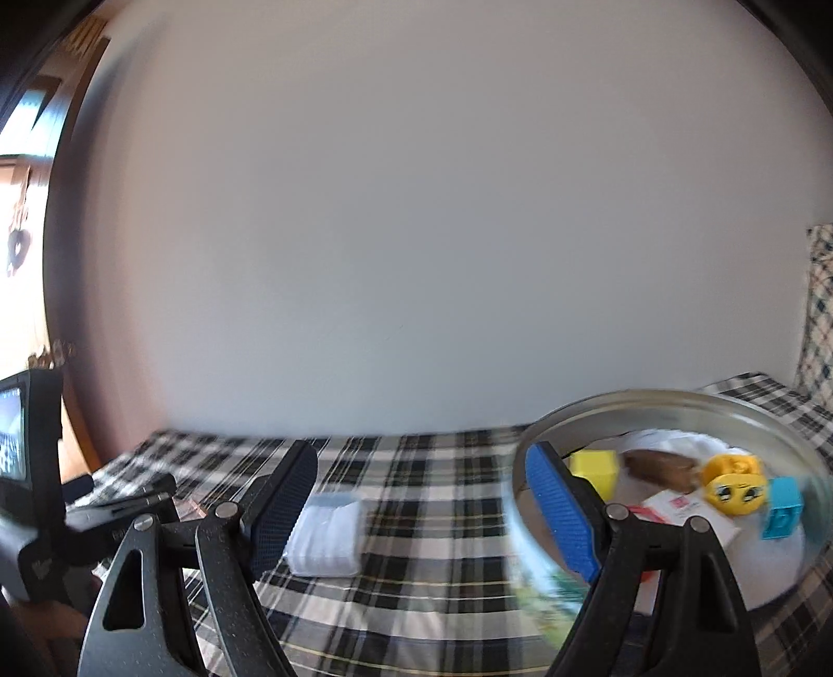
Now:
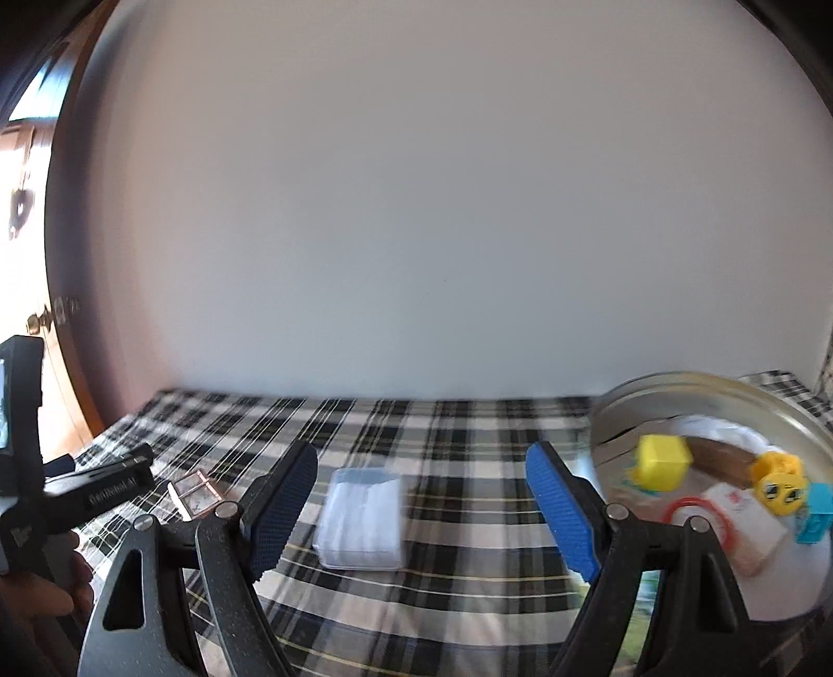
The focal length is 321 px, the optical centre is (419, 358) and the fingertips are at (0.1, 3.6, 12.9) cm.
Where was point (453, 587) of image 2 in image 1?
[402, 591]
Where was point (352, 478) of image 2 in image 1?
[321, 503]
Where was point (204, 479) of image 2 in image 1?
[195, 507]
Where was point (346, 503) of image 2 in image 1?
[314, 522]
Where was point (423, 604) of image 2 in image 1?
[374, 604]
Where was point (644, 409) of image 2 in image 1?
[592, 428]
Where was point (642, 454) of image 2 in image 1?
[574, 469]
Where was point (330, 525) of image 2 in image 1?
[299, 540]
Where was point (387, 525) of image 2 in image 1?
[345, 539]
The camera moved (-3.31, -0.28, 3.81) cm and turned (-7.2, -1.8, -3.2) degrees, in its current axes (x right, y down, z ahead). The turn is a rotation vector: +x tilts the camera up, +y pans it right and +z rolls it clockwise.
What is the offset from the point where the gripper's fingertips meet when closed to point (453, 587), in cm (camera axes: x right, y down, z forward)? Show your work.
Match in image 1: (402, 591)
Lens distortion: noticeable, but triangulation still works here
Without the rotation = (402, 591) rotated by (7.2, 1.8, 3.2) degrees = (402, 533)
Shift in y = 533 - 587 = -54 px
Pixels from centre = 533 - 358 = 175 px
Depth = (focal length * move down - pixels from centre * move ahead) / shift = (321 * (-0.28) - 175 * 3.81) / (-54) = (-89.88 - 666.75) / (-54) = -756.63 / (-54) = 14.0 cm
Right of the camera ~ 1.8 cm
Down from the camera ~ 12.4 cm
From the fingertips = (right, down, depth) - fingertips = (1.8, 12.4, 14.0) - (0.1, 3.6, 12.9) = (1.7, 8.8, 1.1) cm
Would closing now pinch that exact spot? no
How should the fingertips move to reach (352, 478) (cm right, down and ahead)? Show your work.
Match in image 1: (321, 503)
Lens distortion: too large to triangulate
Estimated depth ~ 22.1 cm
Right of the camera ~ -5.0 cm
Down from the camera ~ 8.9 cm
From the fingertips = (right, down, depth) - fingertips = (-5.0, 8.9, 22.1) - (0.1, 3.6, 12.9) = (-5.1, 5.3, 9.2) cm
Would closing now pinch that exact spot? no
